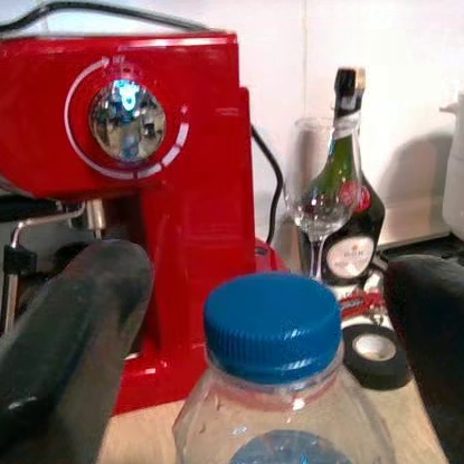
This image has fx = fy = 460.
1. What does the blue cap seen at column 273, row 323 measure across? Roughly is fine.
Somewhere near 3 cm.
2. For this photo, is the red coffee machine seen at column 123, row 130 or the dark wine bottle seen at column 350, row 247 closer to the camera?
Pretty sure it's the red coffee machine.
